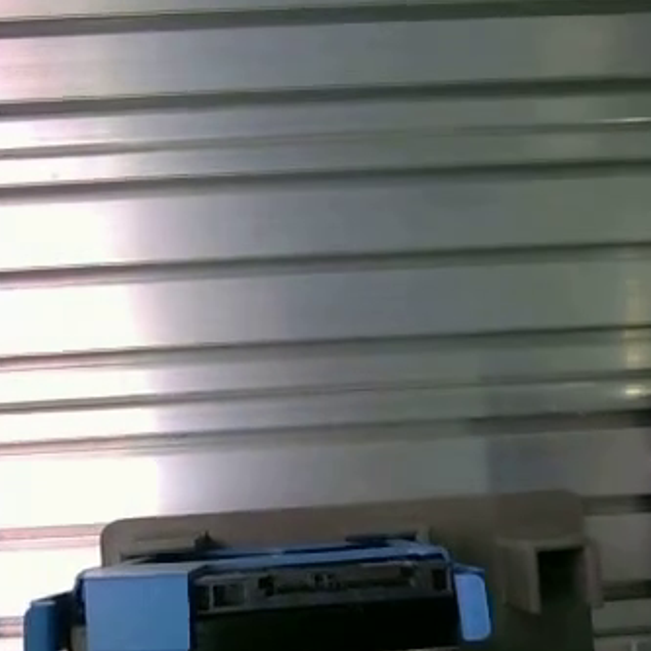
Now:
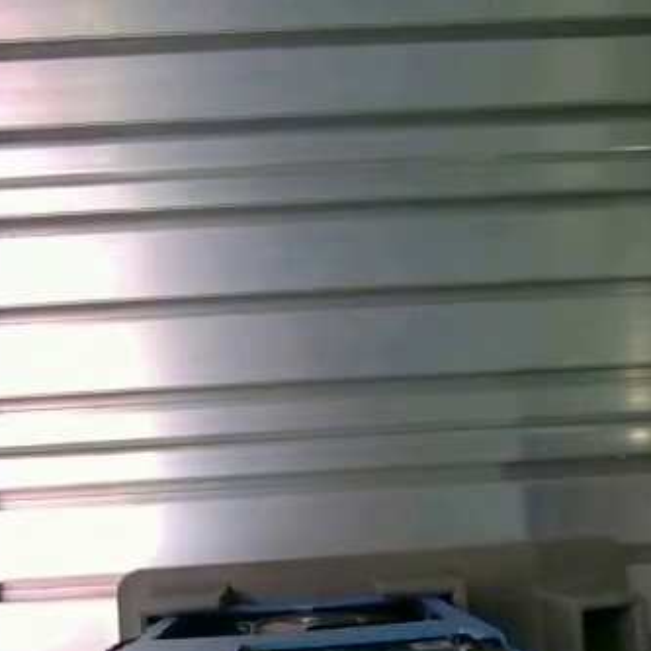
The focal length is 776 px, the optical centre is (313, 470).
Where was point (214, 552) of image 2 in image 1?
[193, 503]
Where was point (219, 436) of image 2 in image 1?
[204, 393]
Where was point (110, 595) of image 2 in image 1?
[94, 544]
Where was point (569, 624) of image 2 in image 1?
[525, 565]
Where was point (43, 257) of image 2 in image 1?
[31, 224]
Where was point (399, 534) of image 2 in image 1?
[368, 486]
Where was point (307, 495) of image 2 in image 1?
[281, 449]
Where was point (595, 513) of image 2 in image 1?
[555, 466]
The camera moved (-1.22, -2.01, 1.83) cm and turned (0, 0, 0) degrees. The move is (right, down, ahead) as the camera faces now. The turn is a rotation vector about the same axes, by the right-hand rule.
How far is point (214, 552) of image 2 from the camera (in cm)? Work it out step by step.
Match in image 1: (193, 503)
Lens distortion: small
Corrected for the turn = (193, 503) rotated by (0, 0, 0) degrees = (193, 503)
Shift in y = 503 − 552 = -49 px
Pixels from centre = 503 − 470 = 33 px
Depth = (focal length × move down − pixels from centre × move ahead) / shift = (776 × (-2.01) − 33 × 1.83) / (-49) = (-1559.76 − 60.39) / (-49) = -1620.15 / (-49) = 33.1 cm
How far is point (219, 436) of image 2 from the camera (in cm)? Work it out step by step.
Match in image 1: (204, 393)
Lens distortion: small
Corrected for the turn = (204, 393) rotated by (0, 0, 0) degrees = (204, 393)
Shift in y = 393 − 436 = -43 px
Pixels from centre = 393 − 470 = -77 px
Depth = (focal length × move down − pixels from centre × move ahead) / shift = (776 × (-2.01) − (-77) × 1.83) / (-43) = (-1559.76 − (-140.91)) / (-43) = -1418.85 / (-43) = 33.0 cm
